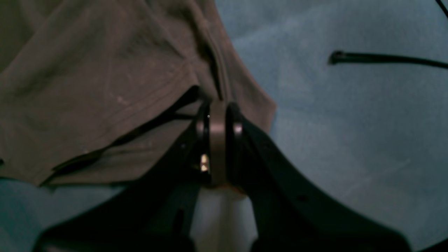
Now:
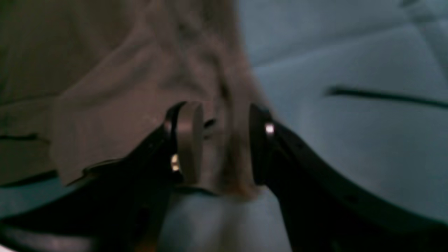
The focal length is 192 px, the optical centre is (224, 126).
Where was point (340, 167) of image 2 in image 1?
[355, 145]
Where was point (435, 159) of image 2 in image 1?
out of view
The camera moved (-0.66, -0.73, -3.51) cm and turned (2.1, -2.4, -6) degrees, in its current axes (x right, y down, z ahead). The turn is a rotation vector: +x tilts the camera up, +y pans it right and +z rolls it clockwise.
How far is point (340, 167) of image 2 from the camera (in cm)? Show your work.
In image 1: (355, 145)
Lens distortion: small
With the camera's turn undone = (355, 145) rotated by (-2.1, 2.4, 6) degrees = (365, 167)
Shift in x = 365 − 340 = 25 px
Pixels from centre = 365 − 224 = 141 px
Depth = (focal length × move right − pixels from centre × move ahead) / shift = (192 × (-0.66) − 141 × (-3.51)) / 25 = (-126.72 − (-494.91)) / 25 = 368.19 / 25 = 14.7 cm
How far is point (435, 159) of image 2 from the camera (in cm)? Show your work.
In image 1: out of view, so can't triangulate
Estimated depth ≈ 13.3 cm
